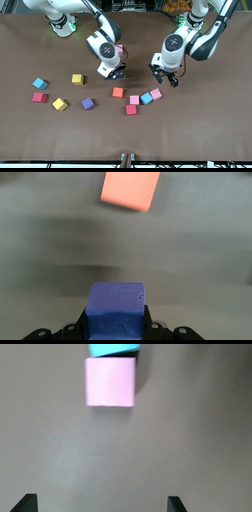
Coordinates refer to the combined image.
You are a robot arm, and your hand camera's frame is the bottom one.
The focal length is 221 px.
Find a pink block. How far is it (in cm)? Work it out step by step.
Position in the image: (111, 381)
Opposite edges: (85, 382), (135, 382)
Apparent size = 135 − 85 = 50 px
Physical size ≈ 6.2 cm
Depth = focal length × physical size / apparent size = 221 × 6.2 / 50 = 27.4 cm
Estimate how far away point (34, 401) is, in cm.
36.1
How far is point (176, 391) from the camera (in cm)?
33.1
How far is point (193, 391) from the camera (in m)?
0.329
